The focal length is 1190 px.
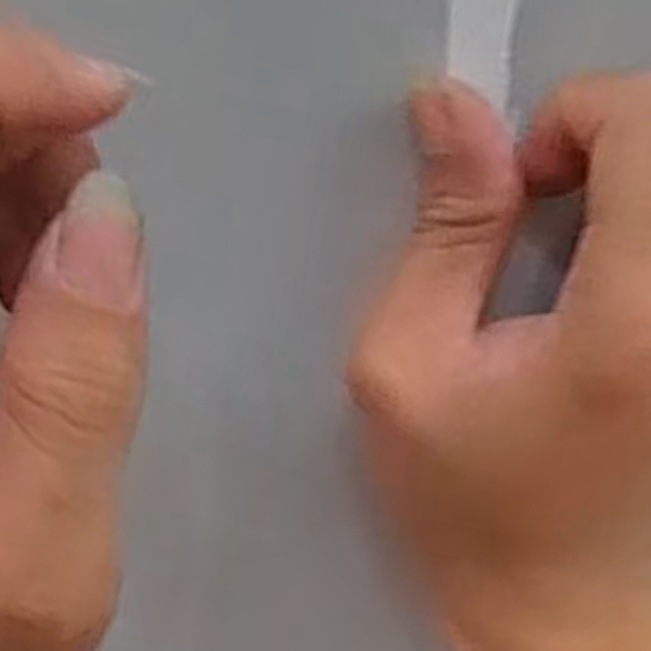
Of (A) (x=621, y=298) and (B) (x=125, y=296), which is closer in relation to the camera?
(B) (x=125, y=296)

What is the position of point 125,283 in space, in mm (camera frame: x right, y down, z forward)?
(-32, -6, 194)

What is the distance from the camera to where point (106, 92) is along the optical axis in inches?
7.64

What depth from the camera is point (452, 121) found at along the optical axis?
243 mm

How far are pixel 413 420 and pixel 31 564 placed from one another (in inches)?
3.36

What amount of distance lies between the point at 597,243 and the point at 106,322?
0.304 ft

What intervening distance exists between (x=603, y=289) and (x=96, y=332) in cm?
9.2

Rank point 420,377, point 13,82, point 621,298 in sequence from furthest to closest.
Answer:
point 420,377
point 621,298
point 13,82

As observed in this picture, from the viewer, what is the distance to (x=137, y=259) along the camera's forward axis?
0.643 ft

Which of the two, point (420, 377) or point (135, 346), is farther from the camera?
point (420, 377)

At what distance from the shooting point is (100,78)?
193 millimetres

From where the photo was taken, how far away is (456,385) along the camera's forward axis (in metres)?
0.238

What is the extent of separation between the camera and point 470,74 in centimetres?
25.2

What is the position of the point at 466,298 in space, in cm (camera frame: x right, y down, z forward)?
(3.0, -0.6, 24.8)

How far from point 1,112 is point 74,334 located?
0.034 metres

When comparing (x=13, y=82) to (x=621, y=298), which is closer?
(x=13, y=82)

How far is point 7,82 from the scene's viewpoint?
182mm

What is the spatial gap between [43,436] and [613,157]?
0.373 feet

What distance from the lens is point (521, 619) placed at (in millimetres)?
251

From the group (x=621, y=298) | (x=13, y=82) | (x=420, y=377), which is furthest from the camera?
(x=420, y=377)

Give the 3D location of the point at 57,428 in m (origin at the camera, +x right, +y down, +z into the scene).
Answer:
(-0.042, 0.016, 0.190)

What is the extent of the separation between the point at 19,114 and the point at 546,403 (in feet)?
0.354

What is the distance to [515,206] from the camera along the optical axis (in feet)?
0.817
